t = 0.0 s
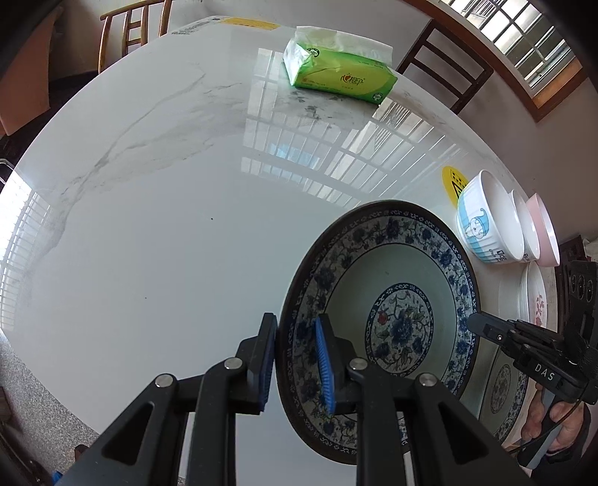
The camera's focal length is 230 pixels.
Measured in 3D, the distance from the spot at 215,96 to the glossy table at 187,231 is 6.5 in.
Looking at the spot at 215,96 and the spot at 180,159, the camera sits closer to the spot at 180,159.
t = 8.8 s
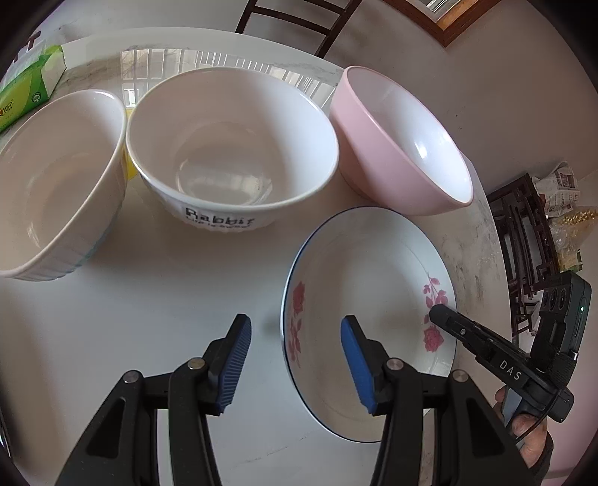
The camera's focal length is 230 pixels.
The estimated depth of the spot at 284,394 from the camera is 5.0 in.
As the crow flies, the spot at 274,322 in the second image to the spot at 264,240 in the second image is 2.2 in.
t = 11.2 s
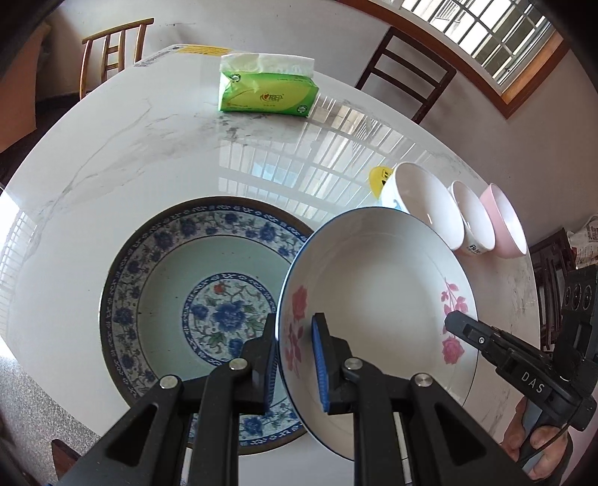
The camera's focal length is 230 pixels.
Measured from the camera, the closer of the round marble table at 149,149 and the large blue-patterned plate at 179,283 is the large blue-patterned plate.
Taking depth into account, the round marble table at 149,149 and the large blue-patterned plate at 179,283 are 7.0 in apart.
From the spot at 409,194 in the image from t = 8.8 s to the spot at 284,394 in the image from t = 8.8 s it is 6.1 in.
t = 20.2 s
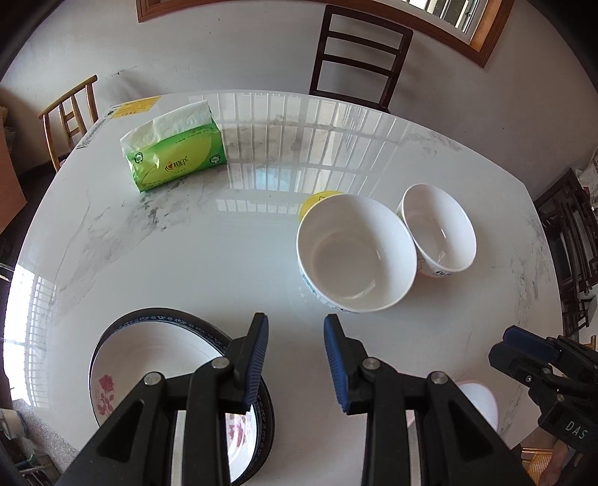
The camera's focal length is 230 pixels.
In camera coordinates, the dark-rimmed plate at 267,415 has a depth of 6.4 in.
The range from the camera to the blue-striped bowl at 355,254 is 9.9 in.
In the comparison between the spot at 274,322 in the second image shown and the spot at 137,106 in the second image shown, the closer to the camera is the spot at 137,106 in the second image shown.
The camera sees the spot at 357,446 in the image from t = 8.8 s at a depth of 5.2 in.
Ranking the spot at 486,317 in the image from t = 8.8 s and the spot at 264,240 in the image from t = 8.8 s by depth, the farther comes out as the spot at 486,317 in the image from t = 8.8 s.
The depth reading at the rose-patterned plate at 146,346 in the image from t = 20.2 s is 6.7 in.
